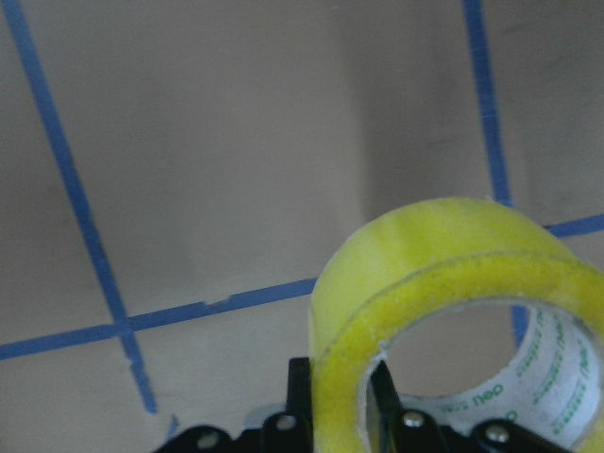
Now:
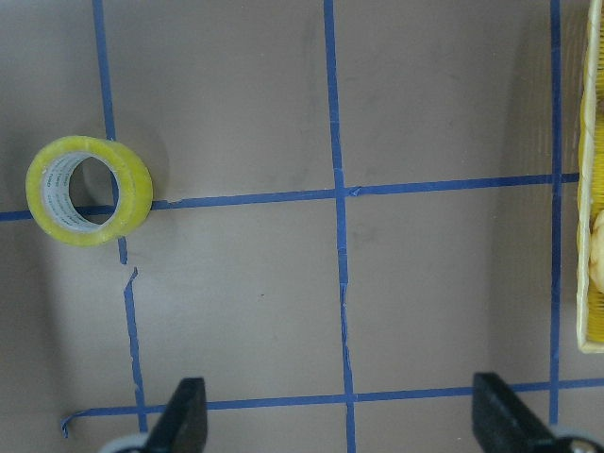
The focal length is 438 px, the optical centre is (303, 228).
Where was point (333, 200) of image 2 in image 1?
hidden
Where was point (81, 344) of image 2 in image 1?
out of view
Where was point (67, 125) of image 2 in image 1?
[0, 196]
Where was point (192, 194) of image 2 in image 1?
[246, 283]
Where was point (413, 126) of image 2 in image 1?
out of view
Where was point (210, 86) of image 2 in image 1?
[249, 84]
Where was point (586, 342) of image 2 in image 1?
out of view
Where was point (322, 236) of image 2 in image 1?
[481, 320]
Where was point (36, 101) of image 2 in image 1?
out of view
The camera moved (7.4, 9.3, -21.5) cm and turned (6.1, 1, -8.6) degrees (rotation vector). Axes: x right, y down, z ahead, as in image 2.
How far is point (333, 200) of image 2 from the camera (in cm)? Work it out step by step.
Match in image 1: hidden, so can't triangulate
Depth by eye ≈ 47.8 cm
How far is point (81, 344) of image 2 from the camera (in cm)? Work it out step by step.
Match in image 1: out of view, so can't triangulate
Depth by eye ≈ 50.0 cm
